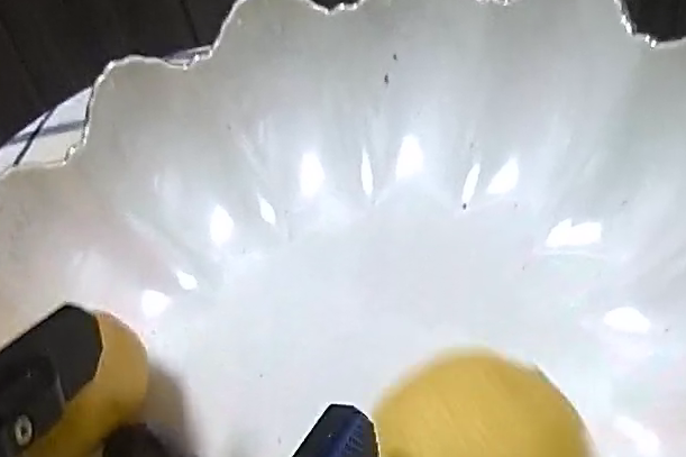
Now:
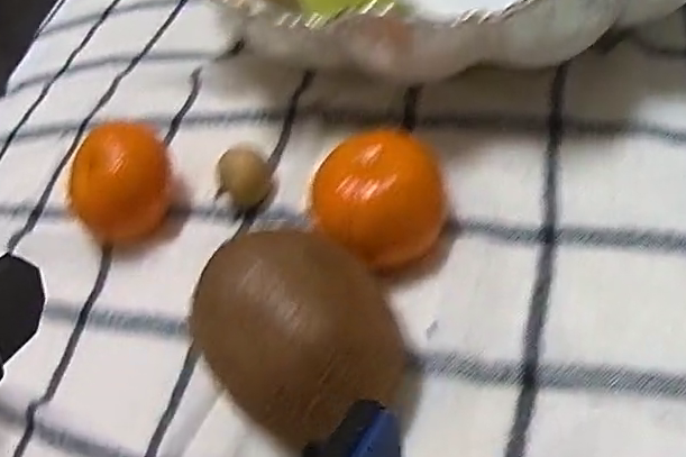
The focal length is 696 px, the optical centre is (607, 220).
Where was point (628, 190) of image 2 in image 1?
out of view
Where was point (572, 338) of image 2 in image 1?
out of view
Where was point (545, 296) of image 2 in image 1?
out of view
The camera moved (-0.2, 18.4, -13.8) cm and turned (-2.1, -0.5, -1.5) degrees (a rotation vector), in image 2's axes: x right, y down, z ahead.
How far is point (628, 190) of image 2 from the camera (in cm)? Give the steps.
In image 1: out of view, so can't triangulate
Estimated depth ≈ 24.8 cm
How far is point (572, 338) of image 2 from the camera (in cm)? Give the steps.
In image 1: out of view, so can't triangulate
Estimated depth ≈ 21.0 cm
